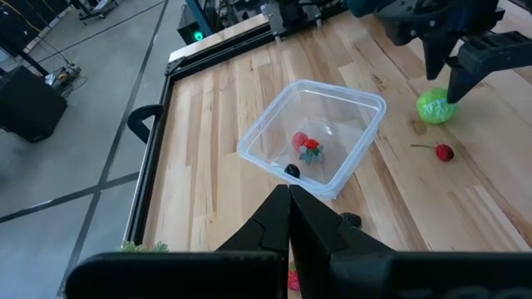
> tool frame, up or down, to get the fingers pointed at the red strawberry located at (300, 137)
down
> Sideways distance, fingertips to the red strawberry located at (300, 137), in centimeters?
right by 4.2 centimeters
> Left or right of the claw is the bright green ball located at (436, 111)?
right
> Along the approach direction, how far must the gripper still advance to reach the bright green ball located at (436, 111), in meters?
0.261 meters
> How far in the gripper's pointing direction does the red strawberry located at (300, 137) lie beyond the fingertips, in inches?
13.1 inches
